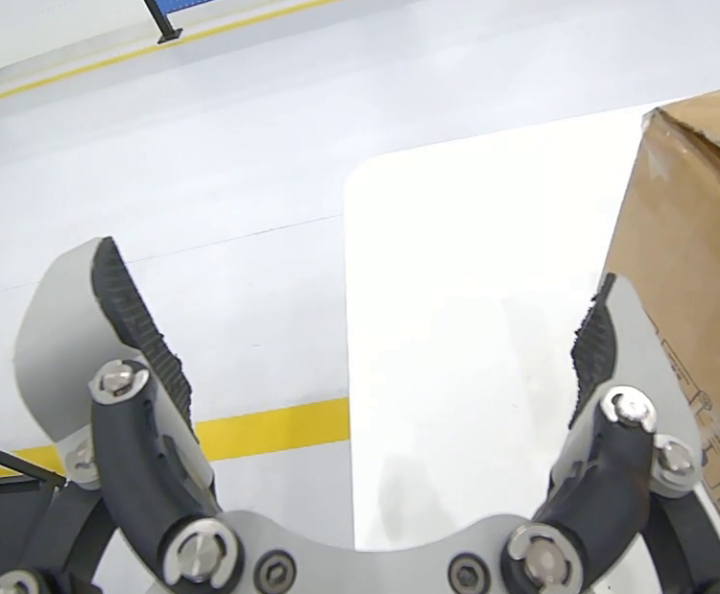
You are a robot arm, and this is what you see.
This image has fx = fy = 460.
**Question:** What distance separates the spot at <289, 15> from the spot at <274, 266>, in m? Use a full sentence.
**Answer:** The Euclidean distance from the spot at <289, 15> to the spot at <274, 266> measures 1.788 meters.

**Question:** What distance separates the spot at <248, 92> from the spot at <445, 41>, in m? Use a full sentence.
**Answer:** The Euclidean distance from the spot at <248, 92> to the spot at <445, 41> measures 0.890 meters.

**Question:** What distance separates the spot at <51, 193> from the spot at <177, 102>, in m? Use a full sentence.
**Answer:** The Euclidean distance from the spot at <51, 193> to the spot at <177, 102> measures 0.669 meters.

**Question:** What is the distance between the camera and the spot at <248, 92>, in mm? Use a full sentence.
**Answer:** The spot at <248, 92> appears at a camera distance of 1958 millimeters.

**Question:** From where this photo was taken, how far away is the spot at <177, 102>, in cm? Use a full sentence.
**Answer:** The spot at <177, 102> sits 203.5 centimeters from the camera.

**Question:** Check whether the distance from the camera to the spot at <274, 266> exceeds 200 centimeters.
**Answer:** No

